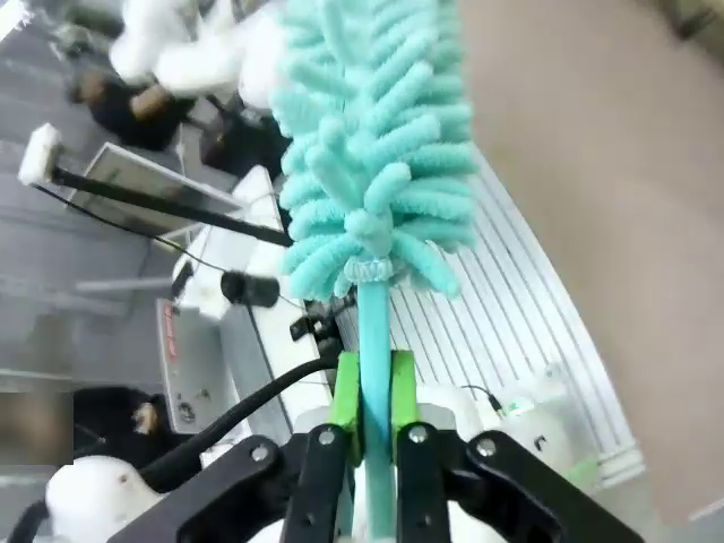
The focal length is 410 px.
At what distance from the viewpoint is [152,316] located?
2781 mm

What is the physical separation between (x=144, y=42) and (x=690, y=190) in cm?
102.3

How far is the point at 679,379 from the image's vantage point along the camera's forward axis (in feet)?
1.25

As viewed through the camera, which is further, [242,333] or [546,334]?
[242,333]

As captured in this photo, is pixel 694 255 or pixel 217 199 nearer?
pixel 694 255

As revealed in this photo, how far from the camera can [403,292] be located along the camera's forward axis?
0.84m

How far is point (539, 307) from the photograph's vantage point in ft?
2.12

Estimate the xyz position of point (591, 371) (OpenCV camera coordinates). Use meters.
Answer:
(0.363, 0.145, 0.570)

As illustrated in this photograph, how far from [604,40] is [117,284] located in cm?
309.4

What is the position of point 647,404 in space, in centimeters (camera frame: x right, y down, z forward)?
(35.3, 15.4, 40.4)

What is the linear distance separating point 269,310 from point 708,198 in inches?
35.49

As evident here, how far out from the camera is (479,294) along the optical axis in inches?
28.59

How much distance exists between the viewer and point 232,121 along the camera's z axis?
2017 millimetres

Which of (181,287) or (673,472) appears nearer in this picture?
(673,472)

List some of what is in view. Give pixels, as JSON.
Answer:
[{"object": "teal duster", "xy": [369, 146]}]

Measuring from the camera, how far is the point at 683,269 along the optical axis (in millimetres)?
398

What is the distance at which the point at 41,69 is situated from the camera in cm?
279.1

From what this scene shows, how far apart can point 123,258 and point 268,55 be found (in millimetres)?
2826
